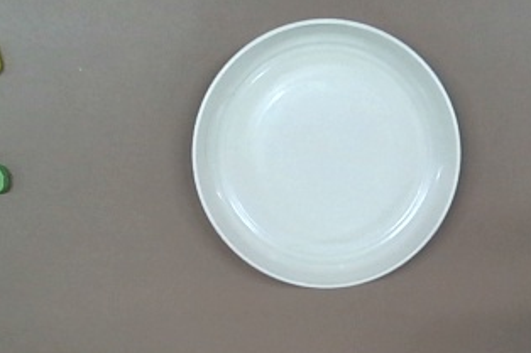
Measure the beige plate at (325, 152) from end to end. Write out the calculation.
Actual size ≈ 20.2 cm
Edges: (191, 153), (462, 153)
Size in the image = 462 - 191 = 271 px
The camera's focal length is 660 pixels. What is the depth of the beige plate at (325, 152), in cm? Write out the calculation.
Depth = focal length × actual size / size in the image = 660 × 20.2 / 271 = 49.2 cm
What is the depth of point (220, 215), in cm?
50.3
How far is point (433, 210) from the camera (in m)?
0.503
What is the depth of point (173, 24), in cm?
48.4
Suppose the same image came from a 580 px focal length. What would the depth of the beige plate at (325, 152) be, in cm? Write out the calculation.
Depth = focal length × actual size / size in the image = 580 × 20.2 / 271 = 43.2 cm
